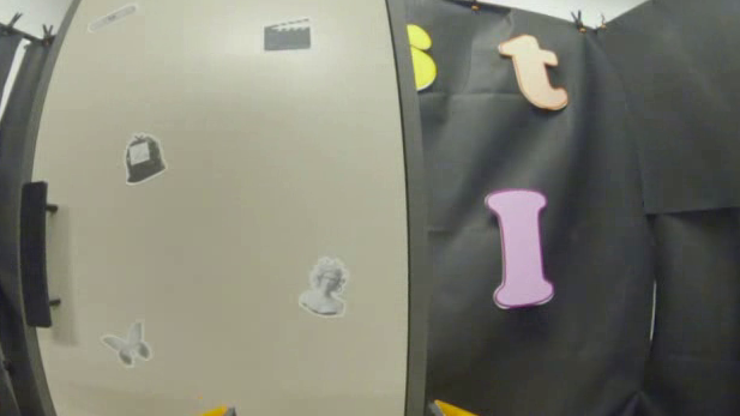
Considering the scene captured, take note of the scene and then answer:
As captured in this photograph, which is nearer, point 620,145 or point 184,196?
point 184,196

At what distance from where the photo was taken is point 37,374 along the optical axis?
260mm

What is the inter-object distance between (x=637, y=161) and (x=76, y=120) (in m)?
1.17

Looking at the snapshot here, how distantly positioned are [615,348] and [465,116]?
749 mm

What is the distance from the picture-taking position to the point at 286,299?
30.4cm

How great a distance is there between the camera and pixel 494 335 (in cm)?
77.6

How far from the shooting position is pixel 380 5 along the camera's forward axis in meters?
0.35

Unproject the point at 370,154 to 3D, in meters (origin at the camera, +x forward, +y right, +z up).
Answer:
(0.326, 0.001, 0.052)

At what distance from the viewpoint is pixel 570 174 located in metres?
0.85

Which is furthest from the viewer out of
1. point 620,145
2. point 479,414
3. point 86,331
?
point 620,145

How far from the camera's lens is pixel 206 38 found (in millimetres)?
328

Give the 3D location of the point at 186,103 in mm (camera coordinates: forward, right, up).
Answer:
(317, -164, 116)

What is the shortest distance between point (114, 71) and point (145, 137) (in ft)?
0.35

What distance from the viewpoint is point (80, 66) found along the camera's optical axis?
0.31m

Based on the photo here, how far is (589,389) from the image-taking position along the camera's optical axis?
2.488 feet

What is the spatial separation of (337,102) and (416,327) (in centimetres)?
23.1

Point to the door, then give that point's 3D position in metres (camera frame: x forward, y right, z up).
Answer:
[221,242], at (0.304, -0.124, -0.031)

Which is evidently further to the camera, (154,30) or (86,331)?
(154,30)
